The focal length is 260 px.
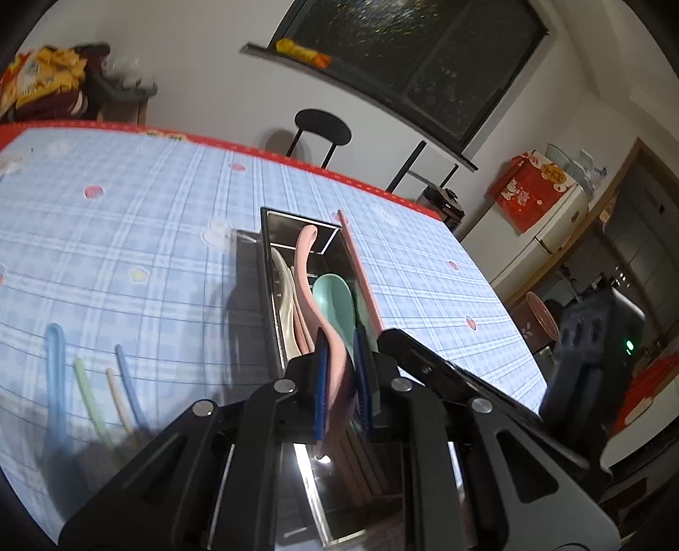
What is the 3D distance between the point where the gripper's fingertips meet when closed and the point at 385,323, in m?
0.163

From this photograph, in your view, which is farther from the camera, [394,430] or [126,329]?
[126,329]

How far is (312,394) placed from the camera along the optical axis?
0.075 meters

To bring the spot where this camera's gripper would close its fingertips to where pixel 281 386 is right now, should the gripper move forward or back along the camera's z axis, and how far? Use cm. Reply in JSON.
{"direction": "back", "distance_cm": 5.3}

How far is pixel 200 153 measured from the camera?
340 mm

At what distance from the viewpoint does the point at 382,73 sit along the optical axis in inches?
41.30

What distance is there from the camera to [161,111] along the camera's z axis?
76.2cm

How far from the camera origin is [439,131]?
54.79 inches

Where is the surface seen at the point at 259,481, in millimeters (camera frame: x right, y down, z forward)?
(-18, 47, 42)

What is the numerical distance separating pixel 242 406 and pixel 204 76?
1199 millimetres

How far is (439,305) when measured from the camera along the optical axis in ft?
1.204

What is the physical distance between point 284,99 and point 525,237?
162.9 cm

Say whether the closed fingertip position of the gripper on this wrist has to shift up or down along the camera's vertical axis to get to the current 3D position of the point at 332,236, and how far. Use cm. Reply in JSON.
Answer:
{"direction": "up", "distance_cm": 7.5}

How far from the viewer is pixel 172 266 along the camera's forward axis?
19.6 centimetres

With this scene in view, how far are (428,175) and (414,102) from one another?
47.2 cm

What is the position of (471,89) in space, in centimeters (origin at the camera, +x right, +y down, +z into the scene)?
(83.9, -116.4, 120.7)

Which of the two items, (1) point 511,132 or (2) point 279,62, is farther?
(1) point 511,132

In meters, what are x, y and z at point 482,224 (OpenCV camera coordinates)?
(1.070, -0.359, 1.727)

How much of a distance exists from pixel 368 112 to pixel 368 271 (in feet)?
3.596

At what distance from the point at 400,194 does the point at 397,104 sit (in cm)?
57.1

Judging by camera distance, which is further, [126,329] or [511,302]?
[511,302]

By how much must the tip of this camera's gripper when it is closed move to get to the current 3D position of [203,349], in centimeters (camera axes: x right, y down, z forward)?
(-9.9, 2.2, 3.6)

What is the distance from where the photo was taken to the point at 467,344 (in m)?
0.336

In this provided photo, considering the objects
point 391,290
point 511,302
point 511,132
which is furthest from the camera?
point 511,302

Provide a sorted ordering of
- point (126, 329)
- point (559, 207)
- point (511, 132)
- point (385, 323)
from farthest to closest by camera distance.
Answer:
point (511, 132) → point (559, 207) → point (385, 323) → point (126, 329)

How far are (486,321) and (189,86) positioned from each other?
1.279 meters

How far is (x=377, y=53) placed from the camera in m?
0.955
